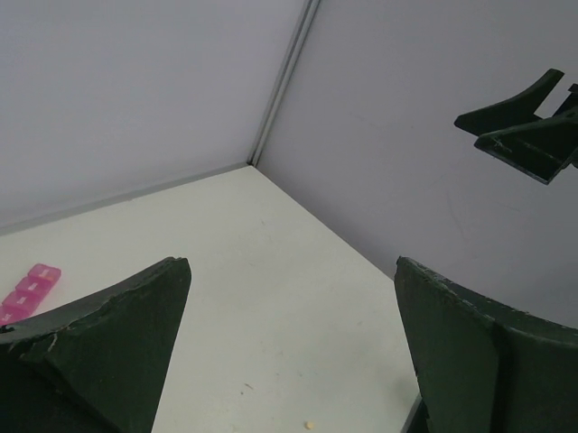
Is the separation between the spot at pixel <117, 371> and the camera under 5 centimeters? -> no
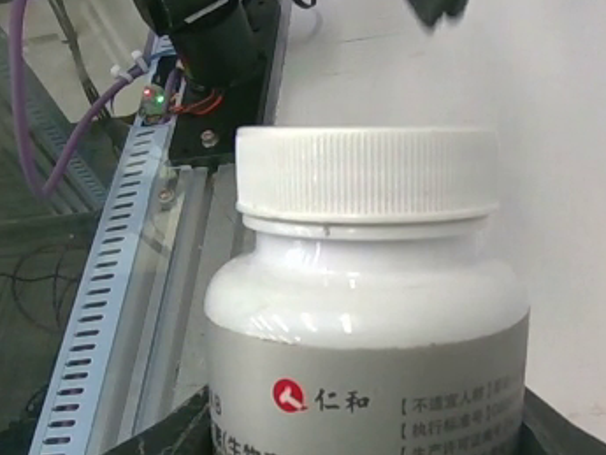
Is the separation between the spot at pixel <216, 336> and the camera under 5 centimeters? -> no
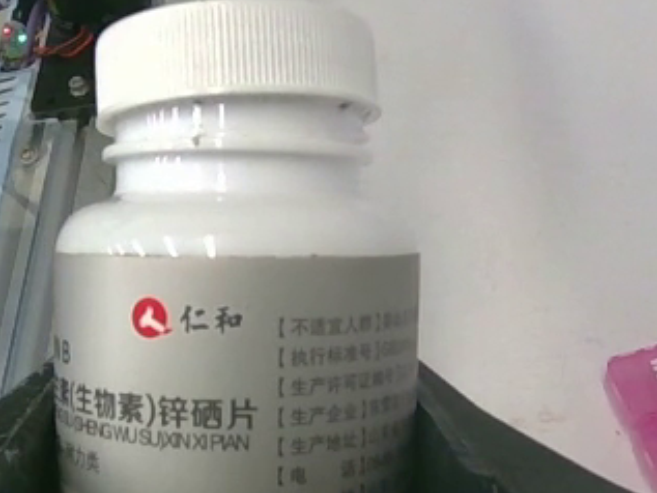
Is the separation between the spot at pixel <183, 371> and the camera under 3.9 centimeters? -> no
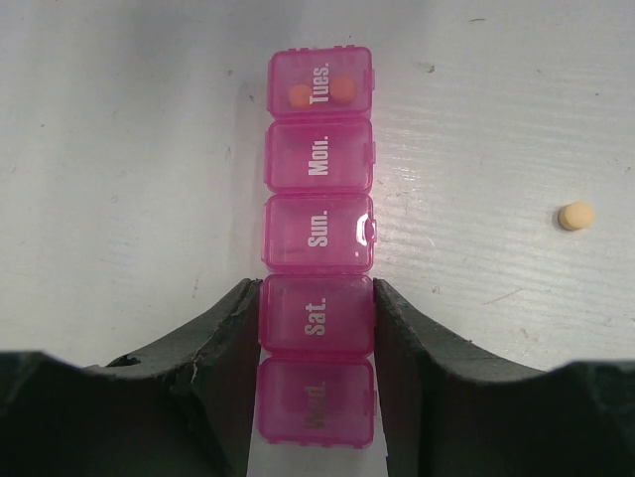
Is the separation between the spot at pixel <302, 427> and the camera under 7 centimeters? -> no
